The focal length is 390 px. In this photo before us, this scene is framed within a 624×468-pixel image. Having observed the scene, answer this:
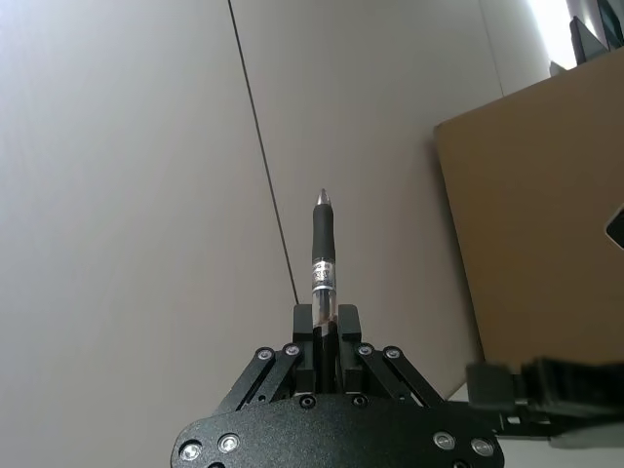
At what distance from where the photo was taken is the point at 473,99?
40.45 inches

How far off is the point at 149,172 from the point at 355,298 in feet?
1.131

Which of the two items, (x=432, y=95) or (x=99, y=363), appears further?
(x=432, y=95)

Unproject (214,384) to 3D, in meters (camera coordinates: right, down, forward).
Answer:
(-0.105, 0.162, 0.417)

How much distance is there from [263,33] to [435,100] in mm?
474

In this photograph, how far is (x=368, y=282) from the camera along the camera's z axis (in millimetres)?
618

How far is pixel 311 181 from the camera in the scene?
0.569 meters

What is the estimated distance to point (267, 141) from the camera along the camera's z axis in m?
0.526

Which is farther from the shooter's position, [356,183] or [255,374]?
[356,183]

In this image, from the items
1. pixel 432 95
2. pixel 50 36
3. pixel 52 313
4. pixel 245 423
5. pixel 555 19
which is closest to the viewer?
pixel 245 423

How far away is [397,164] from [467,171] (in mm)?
144

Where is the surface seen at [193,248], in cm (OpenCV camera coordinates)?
(-13.1, 1.3, 42.7)

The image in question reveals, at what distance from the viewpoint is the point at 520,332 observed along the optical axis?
2.339 feet

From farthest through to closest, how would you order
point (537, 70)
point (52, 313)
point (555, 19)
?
point (555, 19) → point (537, 70) → point (52, 313)

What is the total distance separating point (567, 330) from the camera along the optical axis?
651mm

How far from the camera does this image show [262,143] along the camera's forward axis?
52.0 cm

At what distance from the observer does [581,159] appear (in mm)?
604

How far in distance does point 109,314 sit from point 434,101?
790 mm

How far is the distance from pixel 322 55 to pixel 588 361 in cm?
67.4

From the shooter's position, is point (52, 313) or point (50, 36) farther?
point (50, 36)

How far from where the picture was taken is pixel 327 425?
111mm

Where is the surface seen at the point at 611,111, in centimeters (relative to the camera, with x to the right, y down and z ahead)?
(44.8, -18.6, 56.6)

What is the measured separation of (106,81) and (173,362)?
0.980 feet
